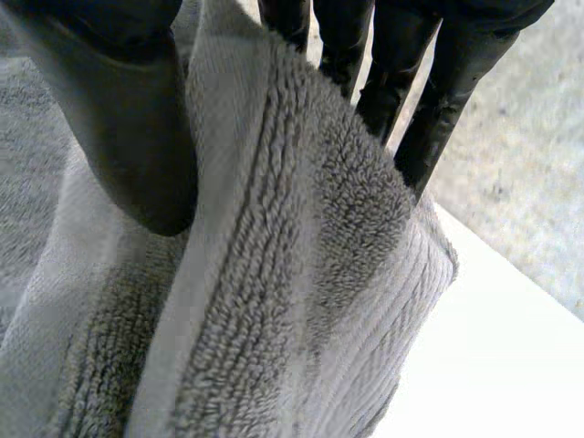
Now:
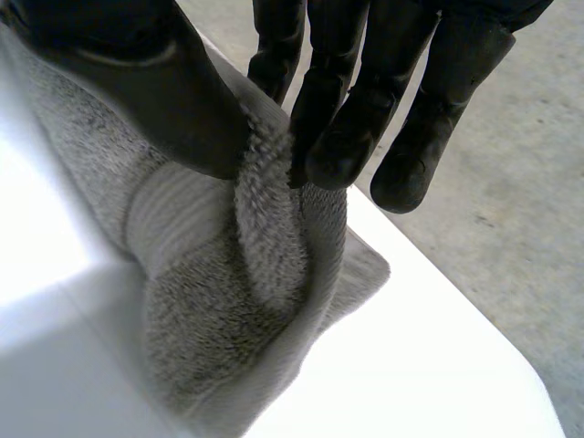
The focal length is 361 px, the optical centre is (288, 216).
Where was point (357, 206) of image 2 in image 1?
[485, 263]
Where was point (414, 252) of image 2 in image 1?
[558, 311]
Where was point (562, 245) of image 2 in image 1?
out of view
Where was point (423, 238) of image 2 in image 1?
[565, 292]
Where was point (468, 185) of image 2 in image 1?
out of view
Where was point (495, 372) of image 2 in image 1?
out of view
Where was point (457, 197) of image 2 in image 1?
out of view
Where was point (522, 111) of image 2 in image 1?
out of view
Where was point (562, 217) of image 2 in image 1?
out of view
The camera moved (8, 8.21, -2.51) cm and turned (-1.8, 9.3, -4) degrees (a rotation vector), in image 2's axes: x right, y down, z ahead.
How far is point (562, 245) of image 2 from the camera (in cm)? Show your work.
Same point in image 1: out of view, so can't triangulate
Depth ≈ 53.3 cm
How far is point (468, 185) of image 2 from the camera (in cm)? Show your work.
Same point in image 1: out of view, so can't triangulate
Depth ≈ 57.3 cm
